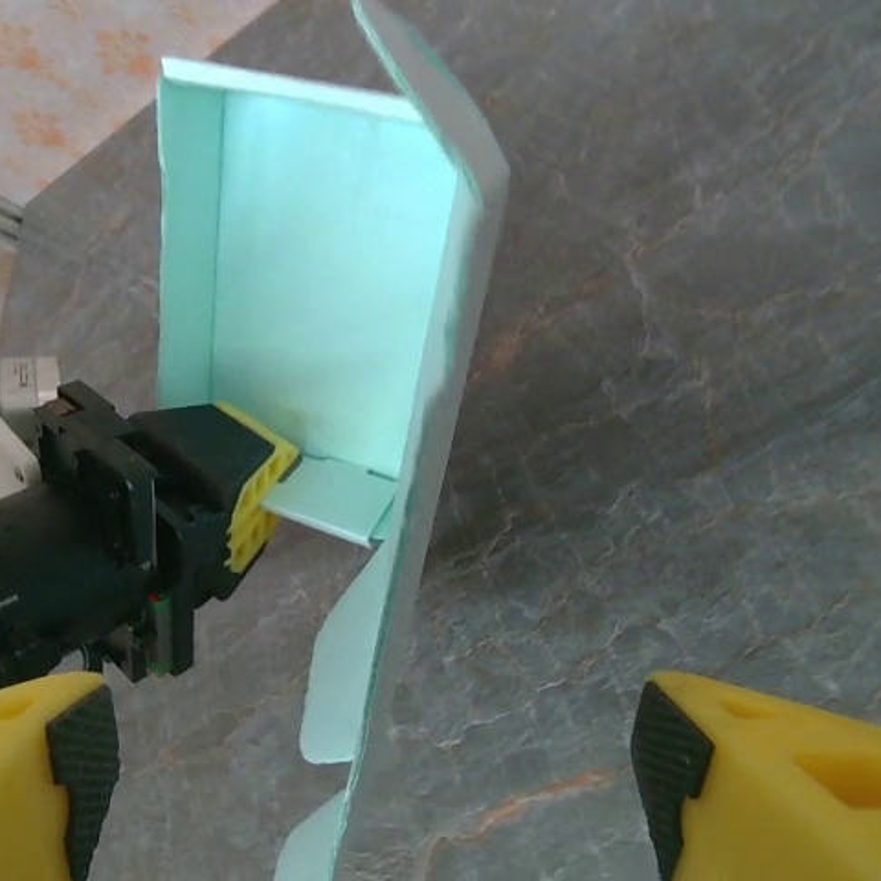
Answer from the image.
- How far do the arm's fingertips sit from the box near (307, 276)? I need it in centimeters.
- about 21 centimetres
